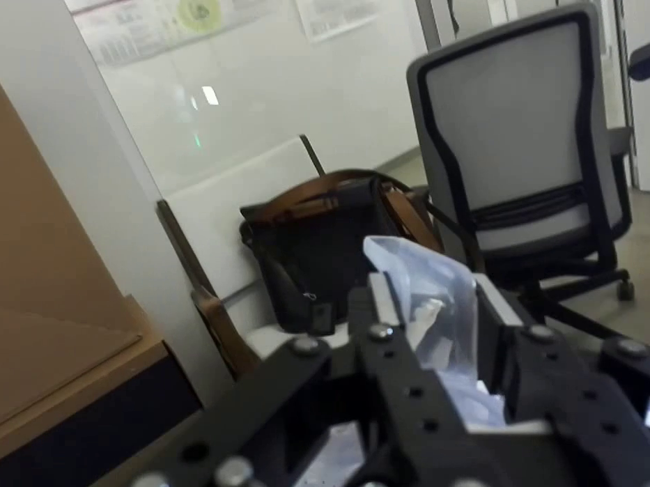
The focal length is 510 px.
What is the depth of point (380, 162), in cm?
233.5
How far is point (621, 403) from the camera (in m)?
0.10
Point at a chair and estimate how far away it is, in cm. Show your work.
Location: (513, 132)
Edge pixels: (430, 193), (623, 157)
Size in pixels = sqrt((623 - 430)^2 + (193 - 157)^2) = 196 px
Real size: about 48.8 cm
Depth = focal length * real size / size in pixels = 510 * 48.8 / 196 = 127.0 cm
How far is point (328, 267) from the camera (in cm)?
130.0
